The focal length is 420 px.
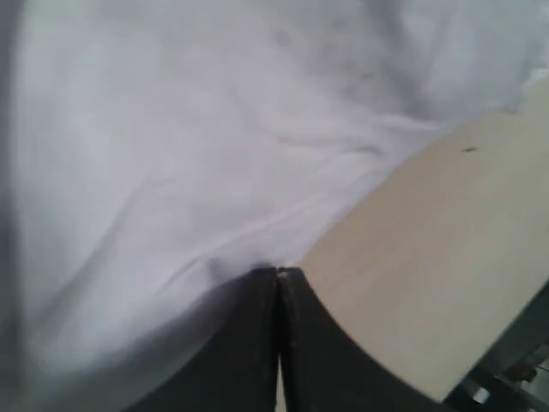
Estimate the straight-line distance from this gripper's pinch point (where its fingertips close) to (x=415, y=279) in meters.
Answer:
0.171

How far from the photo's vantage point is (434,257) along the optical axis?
10.71 inches

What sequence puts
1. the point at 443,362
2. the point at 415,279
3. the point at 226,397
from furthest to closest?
1. the point at 443,362
2. the point at 415,279
3. the point at 226,397

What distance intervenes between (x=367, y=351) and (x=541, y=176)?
0.219 meters

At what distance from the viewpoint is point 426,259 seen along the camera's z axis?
0.876 feet

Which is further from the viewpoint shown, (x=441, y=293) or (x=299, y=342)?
(x=441, y=293)

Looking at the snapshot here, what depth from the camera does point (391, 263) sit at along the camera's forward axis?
0.242m

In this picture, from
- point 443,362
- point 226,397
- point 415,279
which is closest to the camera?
point 226,397

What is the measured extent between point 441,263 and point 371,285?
0.072m

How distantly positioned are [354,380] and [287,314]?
0.088 ft

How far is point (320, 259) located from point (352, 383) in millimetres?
136

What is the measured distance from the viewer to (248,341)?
0.261 feet

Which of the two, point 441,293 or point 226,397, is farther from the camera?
point 441,293

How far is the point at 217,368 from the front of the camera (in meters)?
0.070

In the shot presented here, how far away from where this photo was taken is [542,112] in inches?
12.52

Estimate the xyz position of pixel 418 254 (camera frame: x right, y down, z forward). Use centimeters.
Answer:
(8.8, 4.1, 25.8)

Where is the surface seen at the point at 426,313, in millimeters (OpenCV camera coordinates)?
(104, 86, 288)

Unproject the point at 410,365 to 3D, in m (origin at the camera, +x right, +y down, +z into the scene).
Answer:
(0.095, 0.123, 0.293)

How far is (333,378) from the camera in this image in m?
0.067

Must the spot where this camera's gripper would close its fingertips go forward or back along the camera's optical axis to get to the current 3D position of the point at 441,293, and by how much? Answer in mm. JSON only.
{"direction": "forward", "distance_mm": 173}

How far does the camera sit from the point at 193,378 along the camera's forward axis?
6.7cm

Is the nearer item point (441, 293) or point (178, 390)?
point (178, 390)

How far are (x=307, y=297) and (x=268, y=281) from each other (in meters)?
0.013

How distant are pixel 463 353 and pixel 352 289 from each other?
0.190 metres

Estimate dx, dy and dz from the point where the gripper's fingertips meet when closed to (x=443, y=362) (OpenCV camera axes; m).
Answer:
(0.131, 0.105, 0.212)

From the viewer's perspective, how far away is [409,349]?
0.286m
